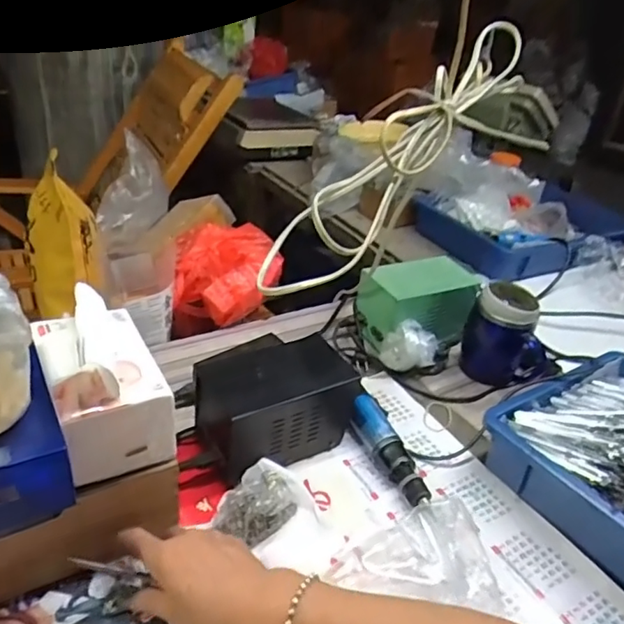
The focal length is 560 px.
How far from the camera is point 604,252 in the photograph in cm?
111.1

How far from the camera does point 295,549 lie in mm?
539

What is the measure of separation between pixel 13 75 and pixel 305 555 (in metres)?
1.74

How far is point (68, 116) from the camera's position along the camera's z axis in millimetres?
1701

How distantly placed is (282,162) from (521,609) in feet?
4.42

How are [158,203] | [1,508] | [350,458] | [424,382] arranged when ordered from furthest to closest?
[158,203] → [424,382] → [350,458] → [1,508]

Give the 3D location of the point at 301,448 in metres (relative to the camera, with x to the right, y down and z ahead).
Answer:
(-0.011, 0.153, 0.626)

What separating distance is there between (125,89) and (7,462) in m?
1.62

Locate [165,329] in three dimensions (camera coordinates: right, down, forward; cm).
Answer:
(-21.1, 2.5, 80.4)

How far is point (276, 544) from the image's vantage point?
0.54 metres

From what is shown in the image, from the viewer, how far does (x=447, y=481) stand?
2.111 ft

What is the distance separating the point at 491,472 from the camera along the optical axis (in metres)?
0.65

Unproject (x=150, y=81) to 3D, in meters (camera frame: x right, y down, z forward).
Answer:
(-0.444, -0.634, 1.533)

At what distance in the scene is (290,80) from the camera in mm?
2191

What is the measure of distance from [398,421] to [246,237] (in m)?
0.38

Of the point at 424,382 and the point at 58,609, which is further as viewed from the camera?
the point at 424,382

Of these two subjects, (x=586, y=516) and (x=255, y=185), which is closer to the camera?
(x=586, y=516)

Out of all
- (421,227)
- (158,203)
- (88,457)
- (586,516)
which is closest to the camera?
(88,457)

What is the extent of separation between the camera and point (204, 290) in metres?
0.84

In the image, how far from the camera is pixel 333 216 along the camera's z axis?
1.34m

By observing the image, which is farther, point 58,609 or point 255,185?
point 255,185

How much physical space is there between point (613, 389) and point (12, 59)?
5.999ft

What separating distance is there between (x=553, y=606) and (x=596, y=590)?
0.162 feet
